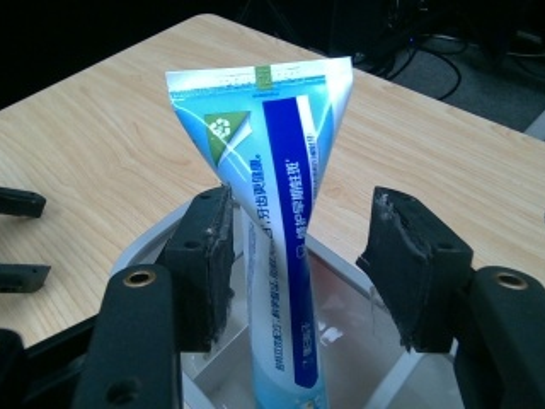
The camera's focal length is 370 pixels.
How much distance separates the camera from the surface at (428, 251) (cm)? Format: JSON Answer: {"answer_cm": 7.4}
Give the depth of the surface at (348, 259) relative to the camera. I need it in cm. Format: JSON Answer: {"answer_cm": 28.0}
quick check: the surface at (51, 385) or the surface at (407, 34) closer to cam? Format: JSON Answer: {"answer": "surface at (51, 385)"}
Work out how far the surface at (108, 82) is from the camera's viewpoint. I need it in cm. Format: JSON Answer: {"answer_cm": 45.1}
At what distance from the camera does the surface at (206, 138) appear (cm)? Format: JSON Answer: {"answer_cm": 11.3}
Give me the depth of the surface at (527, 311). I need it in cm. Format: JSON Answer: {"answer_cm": 6.1}
